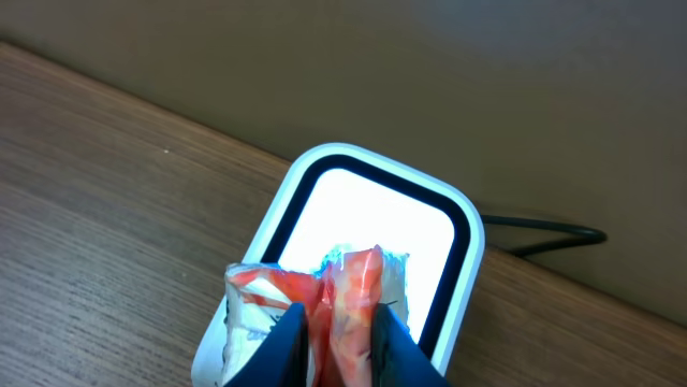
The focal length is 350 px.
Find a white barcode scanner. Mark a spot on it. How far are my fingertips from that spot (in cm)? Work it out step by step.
Where the fingertips would meet: at (339, 321), depth: about 9.5 cm
White barcode scanner: at (356, 200), depth: about 14.6 cm
Forward = object depth - fingertip depth = 14.6 - 9.5 = 5.1 cm
Right of the fingertips: about 0.7 cm
Down from the fingertips: about -3.2 cm
Total distance = sqrt(forward^2 + right^2 + down^2) = sqrt(5.1^2 + 0.7^2 + (-3.2)^2) = 6.1 cm
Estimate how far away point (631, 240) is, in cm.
20.4
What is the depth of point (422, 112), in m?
0.195
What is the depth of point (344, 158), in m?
0.151
